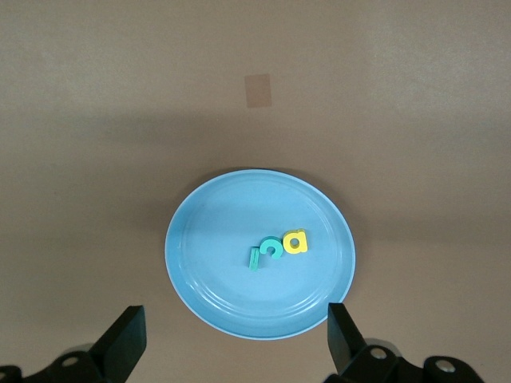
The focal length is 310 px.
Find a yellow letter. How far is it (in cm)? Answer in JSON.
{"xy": [293, 234], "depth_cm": 32.4}
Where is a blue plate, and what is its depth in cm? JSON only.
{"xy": [277, 301], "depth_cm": 35.6}
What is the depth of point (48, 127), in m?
0.320
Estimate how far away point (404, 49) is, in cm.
27.4
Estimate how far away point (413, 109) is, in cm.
28.8
